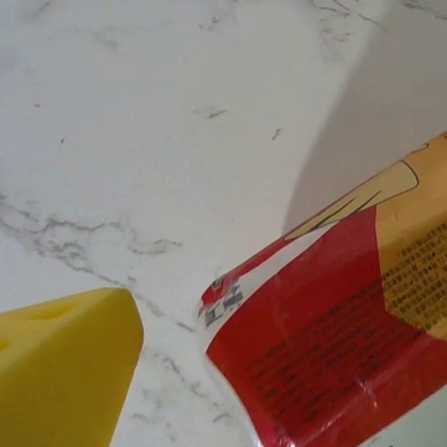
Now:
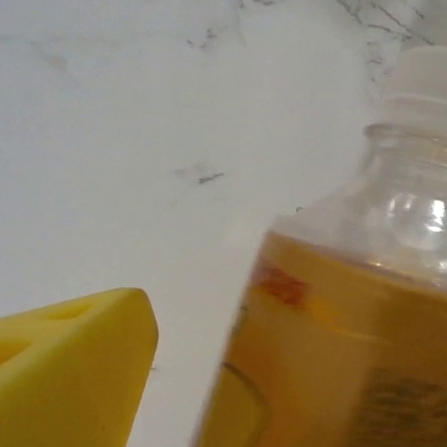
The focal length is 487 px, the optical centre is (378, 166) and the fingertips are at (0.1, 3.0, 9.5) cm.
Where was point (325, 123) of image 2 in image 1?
[293, 73]
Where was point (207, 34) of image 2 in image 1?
[212, 20]
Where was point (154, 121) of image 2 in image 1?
[177, 79]
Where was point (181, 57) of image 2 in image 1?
[194, 36]
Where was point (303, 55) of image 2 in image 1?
[278, 30]
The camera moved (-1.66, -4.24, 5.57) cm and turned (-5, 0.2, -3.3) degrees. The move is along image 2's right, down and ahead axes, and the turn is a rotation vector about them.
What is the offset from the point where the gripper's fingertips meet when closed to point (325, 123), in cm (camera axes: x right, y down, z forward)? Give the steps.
In image 1: (293, 73)
Lens distortion: small
With the camera's turn undone = (293, 73) rotated by (5, -0.2, 3.3) degrees = (296, 23)
Disparity in y = 23 - 123 = -100 px
Pixels from centre = 23 - 166 = -143 px
Depth = (focal length · move down - pixels from centre · move ahead) / disparity = (487 · (-4.24) - (-143) · 5.57) / (-100) = (-2064.88 - (-796.51)) / (-100) = -1268.37 / (-100) = 12.7 cm
Right of the camera = (x - centre x) · depth / focal length = (325 - 378) · 12.7 / 487 = -1.4 cm
Down from the camera = (y - centre y) · depth / focal length = (123 - 166) · 12.7 / 487 = -1.1 cm
Offset = (right, down, depth) - fingertips = (-1.4, -1.1, 12.7) - (0.1, 3.0, 9.5) = (-1.5, -4.1, 3.2) cm
Would closing now pinch that exact spot? no
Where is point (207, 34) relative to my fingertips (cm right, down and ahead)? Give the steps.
In image 1: (212, 20)
Lens distortion: small
With the camera's turn undone = (212, 20) rotated by (5, -0.2, 3.3) degrees = (215, -38)
Disparity in y = -38 - 34 = -72 px
Pixels from centre = -38 - 166 = -204 px
Depth = (focal length · move down - pixels from centre · move ahead) / disparity = (487 · (-4.24) - (-204) · 5.57) / (-72) = (-2064.88 - (-1136.28)) / (-72) = -928.6 / (-72) = 12.9 cm
Right of the camera = (x - centre x) · depth / focal length = (207 - 378) · 12.9 / 487 = -4.5 cm
Down from the camera = (y - centre y) · depth / focal length = (34 - 166) · 12.9 / 487 = -3.5 cm
Offset = (right, down, depth) - fingertips = (-4.5, -3.5, 12.9) - (0.1, 3.0, 9.5) = (-4.6, -6.5, 3.4) cm
Would closing now pinch that exact spot? no
